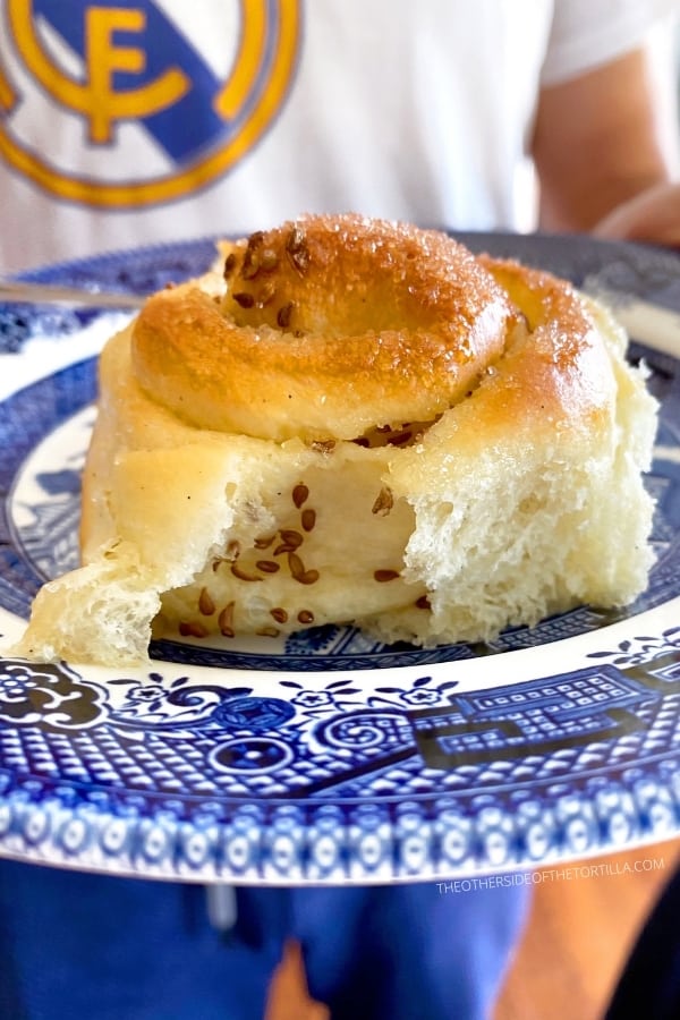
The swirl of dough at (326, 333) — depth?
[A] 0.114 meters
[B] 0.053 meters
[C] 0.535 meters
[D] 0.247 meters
[D]
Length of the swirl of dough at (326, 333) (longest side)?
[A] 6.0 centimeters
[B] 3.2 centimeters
[A]
